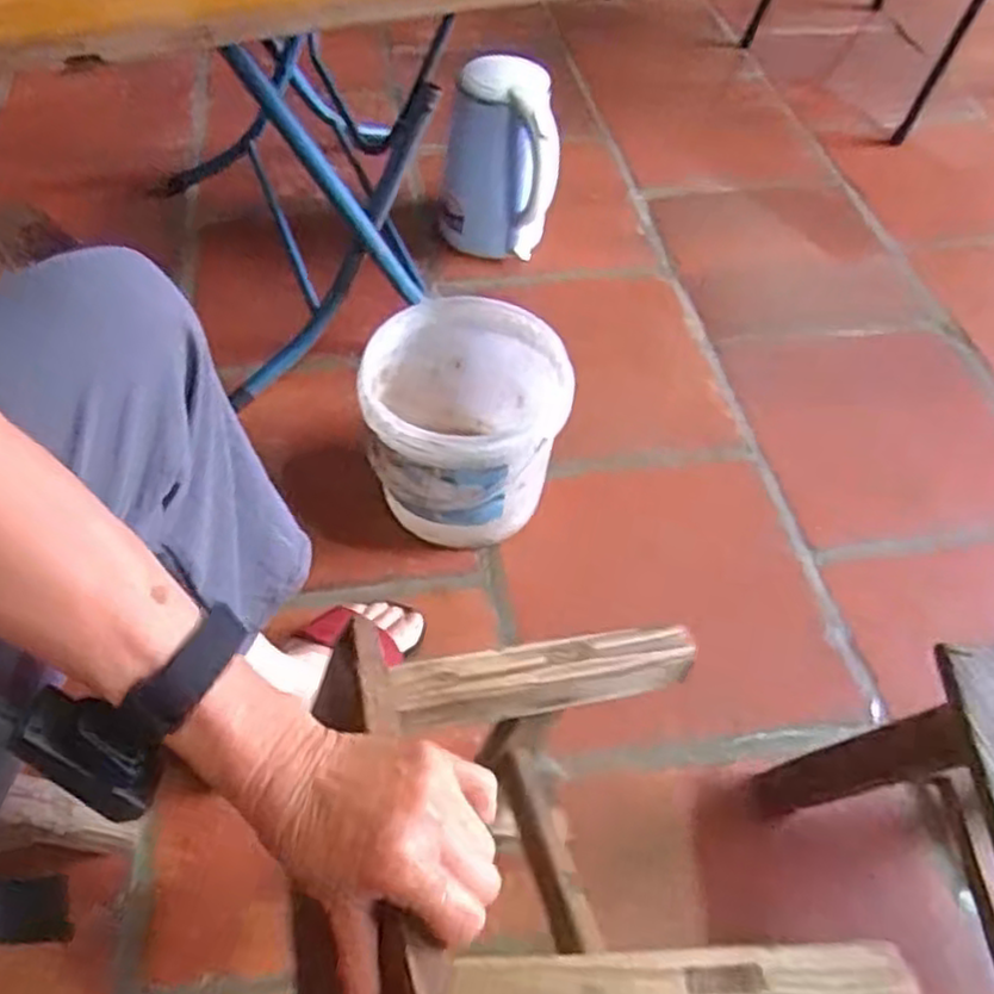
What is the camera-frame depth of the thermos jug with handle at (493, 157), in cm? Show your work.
Edge pixels: (516, 55), (488, 260)
Physical size across the view ≈ 29.4 cm
Size in the image = √((516 - 488)² + (260 - 55)²) = 207 px
Focal length ≈ 840 px
Distance from the camera = focal length · physical size / size in the image = 840 · 29.4 / 207 = 119.3 cm
